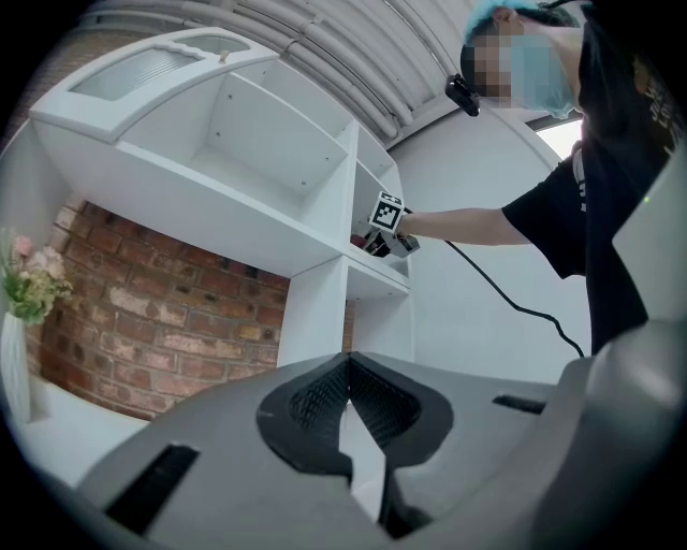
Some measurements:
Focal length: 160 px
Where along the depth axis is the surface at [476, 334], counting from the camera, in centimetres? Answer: Maybe 53.3 centimetres.
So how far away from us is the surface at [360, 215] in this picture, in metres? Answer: 0.656 metres or so.
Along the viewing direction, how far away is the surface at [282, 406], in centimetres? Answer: Its depth is about 4.9 centimetres.
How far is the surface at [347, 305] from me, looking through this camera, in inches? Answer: About 27.3 inches.
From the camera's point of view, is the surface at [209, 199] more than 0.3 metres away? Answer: nope
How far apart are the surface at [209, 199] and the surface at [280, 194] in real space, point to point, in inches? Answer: ~14.8 inches
